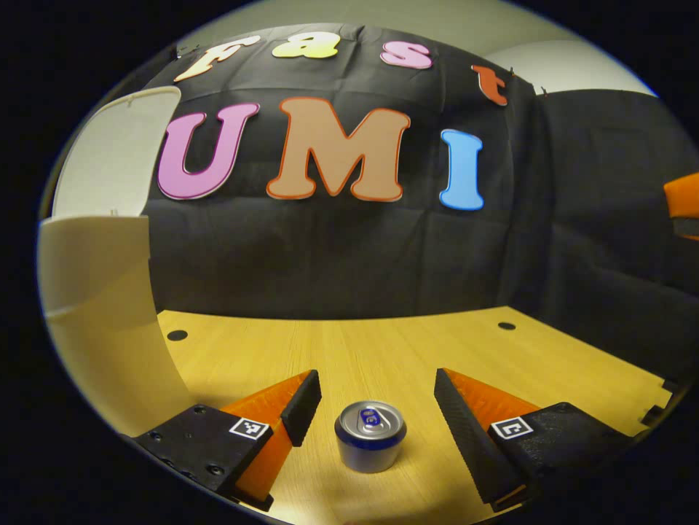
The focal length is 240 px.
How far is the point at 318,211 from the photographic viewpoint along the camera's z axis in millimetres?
524

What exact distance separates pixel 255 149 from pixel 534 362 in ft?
2.79

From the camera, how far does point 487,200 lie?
21.60 inches

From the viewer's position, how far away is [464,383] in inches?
4.14

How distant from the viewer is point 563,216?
451 mm

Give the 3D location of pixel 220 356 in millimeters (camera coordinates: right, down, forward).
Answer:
(-261, 204, 371)

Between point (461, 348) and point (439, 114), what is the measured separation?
2.312 ft

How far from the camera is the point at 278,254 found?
537 mm

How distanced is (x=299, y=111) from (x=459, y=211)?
1.656 feet

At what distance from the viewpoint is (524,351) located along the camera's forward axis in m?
0.38

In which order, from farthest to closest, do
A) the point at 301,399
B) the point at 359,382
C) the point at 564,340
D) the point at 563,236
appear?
the point at 563,236, the point at 564,340, the point at 359,382, the point at 301,399

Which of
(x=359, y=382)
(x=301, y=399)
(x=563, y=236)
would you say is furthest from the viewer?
(x=563, y=236)

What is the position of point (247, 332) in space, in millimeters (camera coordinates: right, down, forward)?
(-243, 180, 479)

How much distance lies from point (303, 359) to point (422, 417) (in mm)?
245

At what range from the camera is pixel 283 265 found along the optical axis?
546mm

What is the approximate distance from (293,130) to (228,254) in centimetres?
36.7

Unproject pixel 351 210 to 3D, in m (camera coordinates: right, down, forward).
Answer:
(0.002, -0.140, 0.535)

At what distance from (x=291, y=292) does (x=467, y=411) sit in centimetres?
53.2

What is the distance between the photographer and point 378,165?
51.6 centimetres

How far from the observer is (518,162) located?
502mm

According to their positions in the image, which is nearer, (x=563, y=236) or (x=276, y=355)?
(x=276, y=355)

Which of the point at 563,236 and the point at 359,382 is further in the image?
the point at 563,236

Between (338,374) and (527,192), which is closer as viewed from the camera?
(338,374)
